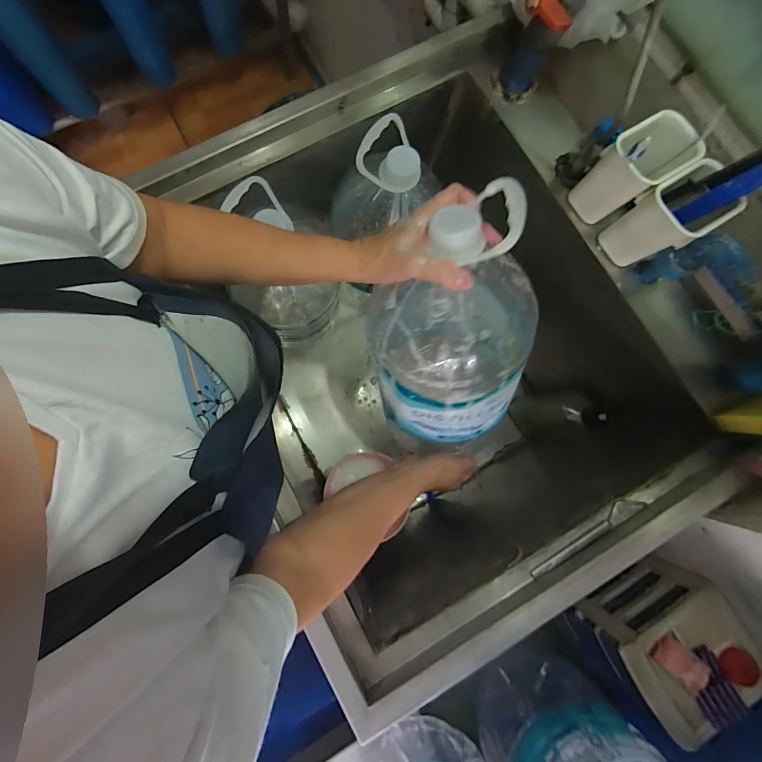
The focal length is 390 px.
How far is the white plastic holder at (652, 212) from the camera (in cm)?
47.8
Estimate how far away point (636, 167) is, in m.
0.447
